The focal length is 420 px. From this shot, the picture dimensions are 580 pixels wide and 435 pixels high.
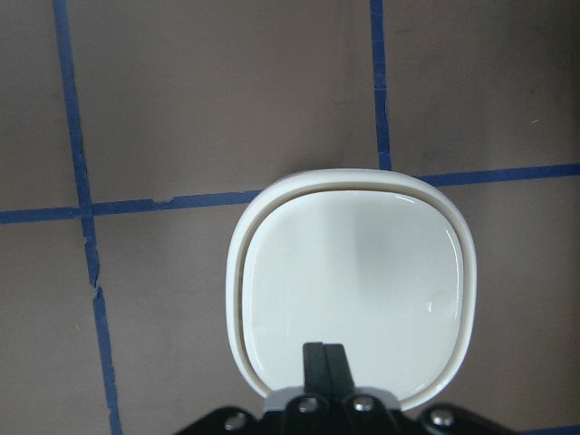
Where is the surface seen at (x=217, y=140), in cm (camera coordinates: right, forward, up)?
(-6.3, 33.4, 6.0)

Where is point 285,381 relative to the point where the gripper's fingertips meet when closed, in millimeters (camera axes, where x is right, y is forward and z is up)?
(-16, 66, -30)

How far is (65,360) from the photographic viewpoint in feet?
1.165

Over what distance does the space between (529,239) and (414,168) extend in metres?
0.119

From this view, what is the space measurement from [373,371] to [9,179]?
12.13 inches

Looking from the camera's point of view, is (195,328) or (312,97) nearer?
(312,97)

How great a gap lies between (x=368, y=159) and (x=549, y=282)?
19.3cm

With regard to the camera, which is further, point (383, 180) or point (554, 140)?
point (554, 140)

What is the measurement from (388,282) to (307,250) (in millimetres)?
46

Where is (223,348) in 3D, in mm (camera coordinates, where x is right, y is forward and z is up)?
(-62, 360, -115)

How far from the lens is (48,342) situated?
35.2cm

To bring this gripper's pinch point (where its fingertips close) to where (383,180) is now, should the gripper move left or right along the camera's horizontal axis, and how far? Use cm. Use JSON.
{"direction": "right", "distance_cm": 3.4}

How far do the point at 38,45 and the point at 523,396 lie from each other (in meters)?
0.501

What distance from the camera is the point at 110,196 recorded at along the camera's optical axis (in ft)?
1.102

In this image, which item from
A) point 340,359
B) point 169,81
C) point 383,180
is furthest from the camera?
point 169,81

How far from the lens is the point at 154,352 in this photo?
35.8 cm

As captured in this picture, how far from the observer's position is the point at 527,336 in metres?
0.370

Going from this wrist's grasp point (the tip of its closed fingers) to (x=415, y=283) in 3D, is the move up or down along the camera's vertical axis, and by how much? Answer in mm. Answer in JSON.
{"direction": "up", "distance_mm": 24}

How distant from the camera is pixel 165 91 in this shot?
32.7 centimetres

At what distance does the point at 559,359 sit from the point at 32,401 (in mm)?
467

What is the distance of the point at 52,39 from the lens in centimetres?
31.5

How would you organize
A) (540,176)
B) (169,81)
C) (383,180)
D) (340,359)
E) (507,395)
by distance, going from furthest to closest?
(507,395)
(540,176)
(169,81)
(383,180)
(340,359)

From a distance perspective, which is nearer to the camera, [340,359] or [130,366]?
[340,359]

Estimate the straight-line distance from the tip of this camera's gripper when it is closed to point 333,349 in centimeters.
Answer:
1.5

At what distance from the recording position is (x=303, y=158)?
0.339m

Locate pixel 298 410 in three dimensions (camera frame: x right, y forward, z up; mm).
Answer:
(1, 111, -52)

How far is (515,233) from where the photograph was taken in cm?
35.6
